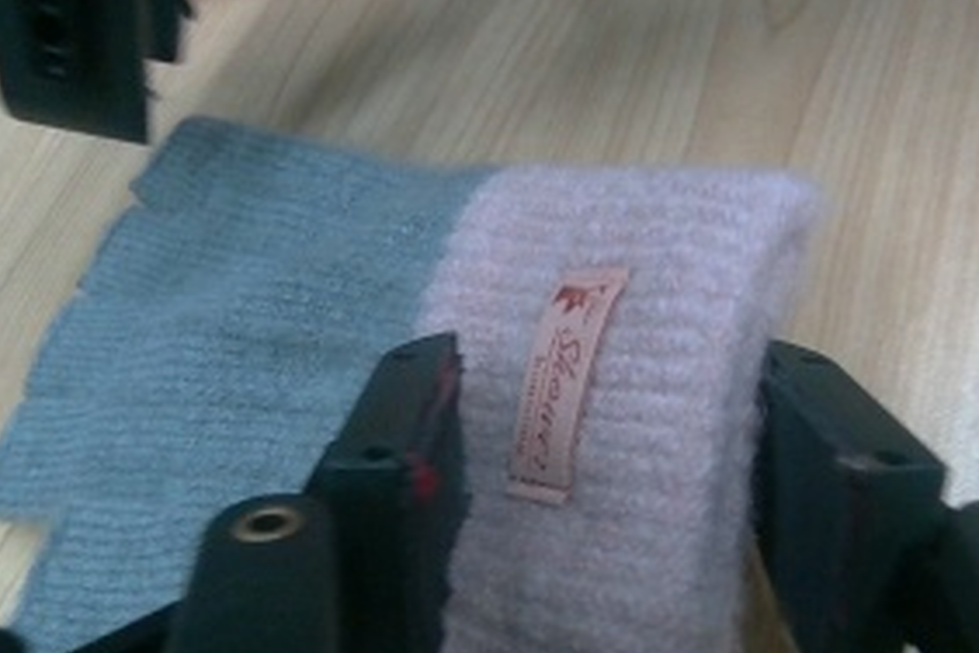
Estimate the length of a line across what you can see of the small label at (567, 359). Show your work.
Physical span ≈ 3.2 cm
Endpoints: (530, 499), (591, 271)
Span in the image = √((591 - 530)² + (499 - 271)²) = 236 px
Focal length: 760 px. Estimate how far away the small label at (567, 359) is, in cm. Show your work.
Depth = focal length × physical span / span in the image = 760 × 3.2 / 236 = 10.3 cm
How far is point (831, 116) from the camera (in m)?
0.14
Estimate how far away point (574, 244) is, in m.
0.11
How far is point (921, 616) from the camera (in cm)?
7.0
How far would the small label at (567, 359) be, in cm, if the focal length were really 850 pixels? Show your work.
Depth = focal length × physical span / span in the image = 850 × 3.2 / 236 = 11.5 cm
